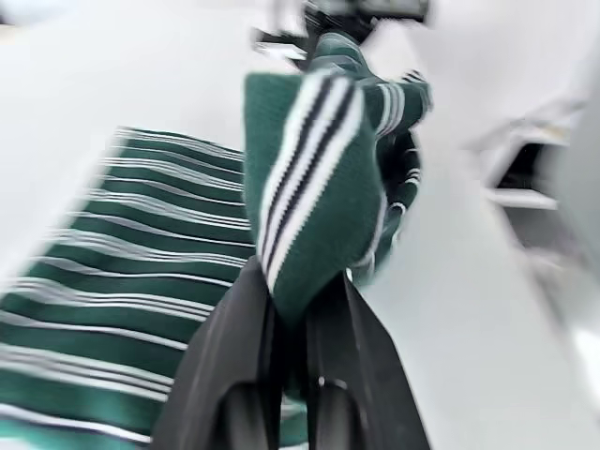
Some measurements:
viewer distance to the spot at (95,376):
5.4 in
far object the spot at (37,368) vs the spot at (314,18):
the spot at (314,18)
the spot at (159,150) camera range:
10.0 in
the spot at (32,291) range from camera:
6.3 in
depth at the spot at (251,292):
2.4 in
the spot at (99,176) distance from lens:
8.9 in
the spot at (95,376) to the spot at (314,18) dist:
10.9 in
